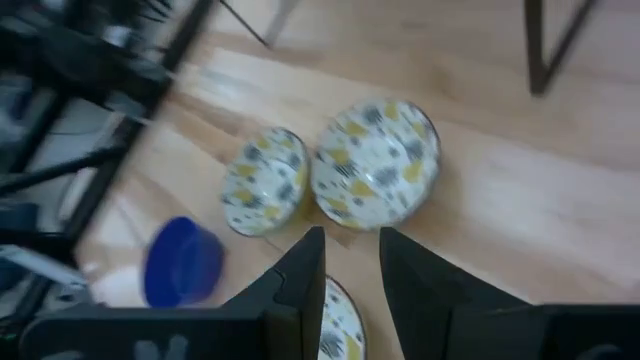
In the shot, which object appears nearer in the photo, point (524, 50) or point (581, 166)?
point (581, 166)

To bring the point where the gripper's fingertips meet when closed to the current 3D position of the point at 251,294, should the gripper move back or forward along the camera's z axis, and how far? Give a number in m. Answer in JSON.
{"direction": "back", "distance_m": 0.046}

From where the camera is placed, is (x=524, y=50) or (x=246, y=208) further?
(x=246, y=208)

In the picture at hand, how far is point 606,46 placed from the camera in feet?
0.813

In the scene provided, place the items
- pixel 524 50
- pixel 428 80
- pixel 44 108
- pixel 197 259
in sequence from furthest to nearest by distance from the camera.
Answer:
pixel 44 108
pixel 197 259
pixel 428 80
pixel 524 50

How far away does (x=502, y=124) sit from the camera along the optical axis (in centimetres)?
27.3

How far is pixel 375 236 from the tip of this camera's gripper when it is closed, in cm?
20.5

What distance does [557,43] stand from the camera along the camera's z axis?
10.60 inches

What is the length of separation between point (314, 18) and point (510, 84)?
0.302 meters

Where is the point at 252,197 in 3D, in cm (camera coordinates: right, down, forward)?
(-8.2, 1.8, 38.5)

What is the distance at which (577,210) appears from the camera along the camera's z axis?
0.225 metres

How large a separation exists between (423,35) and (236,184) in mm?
266

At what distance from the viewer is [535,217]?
238 mm

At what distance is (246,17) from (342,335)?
1.792 feet

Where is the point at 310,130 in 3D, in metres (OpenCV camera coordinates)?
(-0.014, -0.064, 0.403)

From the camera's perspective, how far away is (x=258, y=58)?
0.519 metres

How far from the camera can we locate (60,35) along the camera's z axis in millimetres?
532

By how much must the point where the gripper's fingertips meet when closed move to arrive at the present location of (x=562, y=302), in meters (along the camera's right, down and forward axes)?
(0.149, 0.061, 0.104)

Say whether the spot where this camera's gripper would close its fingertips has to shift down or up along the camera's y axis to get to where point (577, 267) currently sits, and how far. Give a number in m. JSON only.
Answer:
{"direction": "down", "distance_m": 0.039}

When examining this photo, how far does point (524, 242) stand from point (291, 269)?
22.7cm

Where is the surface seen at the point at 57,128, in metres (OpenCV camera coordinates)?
(-0.822, -0.167, 1.003)

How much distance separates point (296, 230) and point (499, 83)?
247 millimetres

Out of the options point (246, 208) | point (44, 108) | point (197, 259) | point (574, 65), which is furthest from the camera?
point (44, 108)

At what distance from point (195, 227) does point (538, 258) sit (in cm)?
38.6

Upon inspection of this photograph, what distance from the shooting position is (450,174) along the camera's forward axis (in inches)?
11.24

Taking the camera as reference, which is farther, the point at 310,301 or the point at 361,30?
the point at 361,30

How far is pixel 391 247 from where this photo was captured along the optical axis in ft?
0.296
